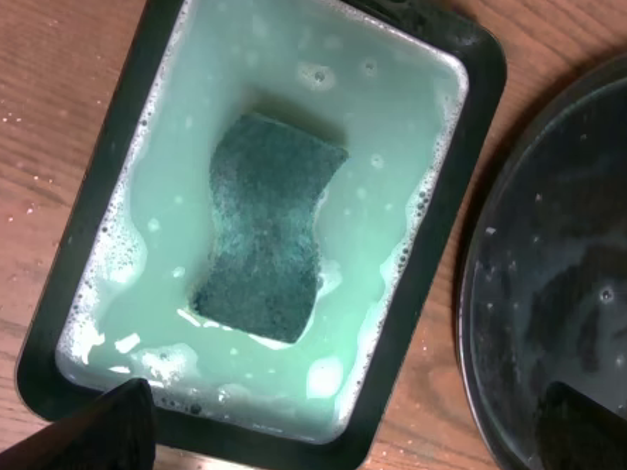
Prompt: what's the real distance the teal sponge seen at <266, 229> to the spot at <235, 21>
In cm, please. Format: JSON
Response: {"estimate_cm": 11.6}

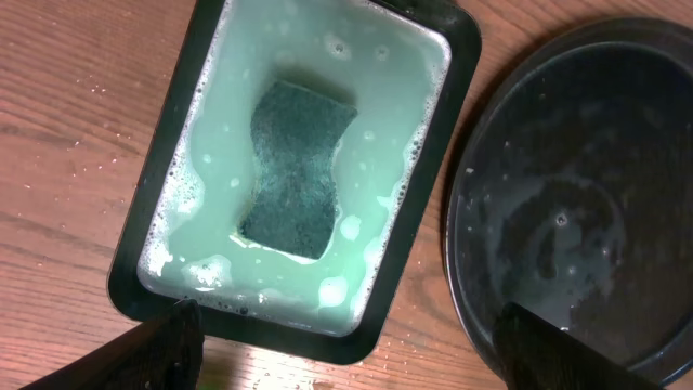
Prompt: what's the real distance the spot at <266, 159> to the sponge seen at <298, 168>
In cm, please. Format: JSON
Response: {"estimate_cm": 2.3}

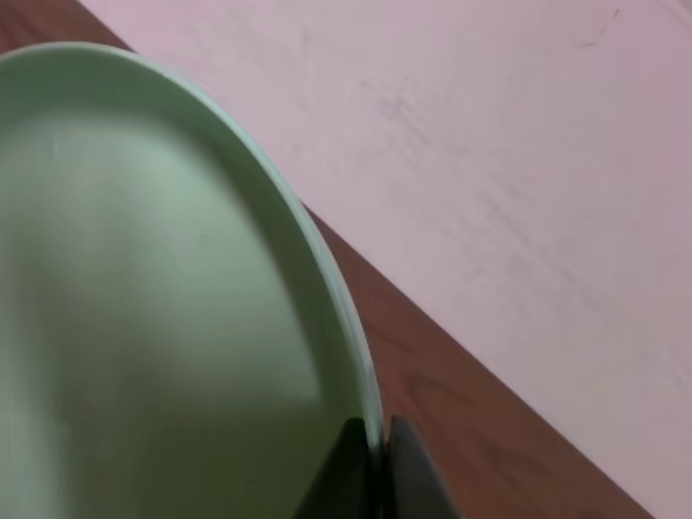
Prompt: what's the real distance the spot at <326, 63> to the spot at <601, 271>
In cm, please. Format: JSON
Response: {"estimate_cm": 31.7}

